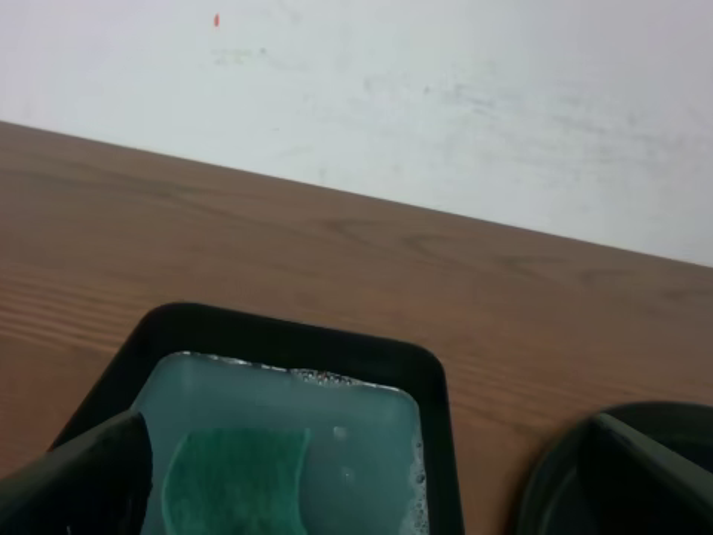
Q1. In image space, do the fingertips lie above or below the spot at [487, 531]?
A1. Above

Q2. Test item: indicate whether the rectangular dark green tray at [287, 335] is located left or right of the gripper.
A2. Left

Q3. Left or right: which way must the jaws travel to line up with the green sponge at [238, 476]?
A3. Left

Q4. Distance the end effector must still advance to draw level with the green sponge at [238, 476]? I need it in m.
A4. 0.090 m

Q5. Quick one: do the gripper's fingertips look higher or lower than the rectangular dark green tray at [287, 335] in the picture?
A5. Lower

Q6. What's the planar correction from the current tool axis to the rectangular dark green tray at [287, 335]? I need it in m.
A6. 0.051 m left, then 0.106 m down

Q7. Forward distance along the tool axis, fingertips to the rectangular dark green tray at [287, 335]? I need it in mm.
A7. 193 mm

